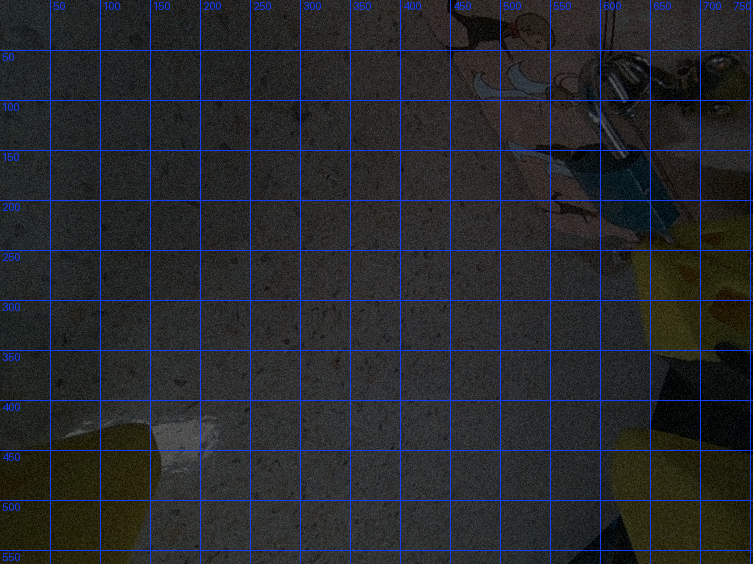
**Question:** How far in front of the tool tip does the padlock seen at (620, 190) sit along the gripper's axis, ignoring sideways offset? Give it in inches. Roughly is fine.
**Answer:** 2

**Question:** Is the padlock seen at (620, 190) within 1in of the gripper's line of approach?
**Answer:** no

